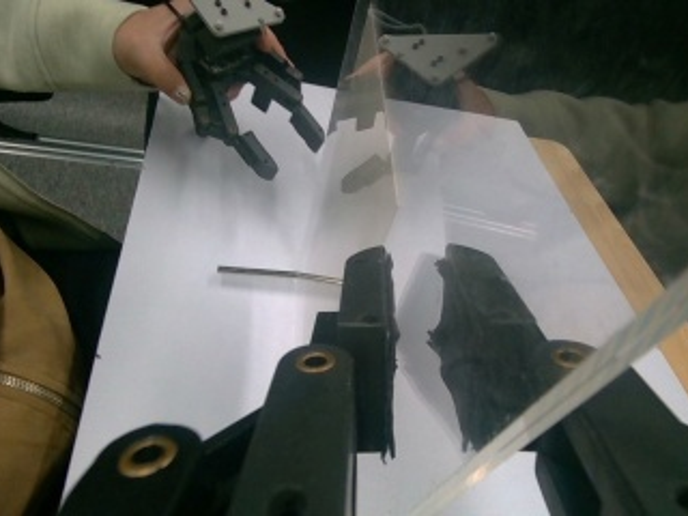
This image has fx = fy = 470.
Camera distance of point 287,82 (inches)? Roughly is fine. 17 inches
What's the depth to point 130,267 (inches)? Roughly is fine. 15 inches
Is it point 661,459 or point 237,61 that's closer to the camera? point 661,459
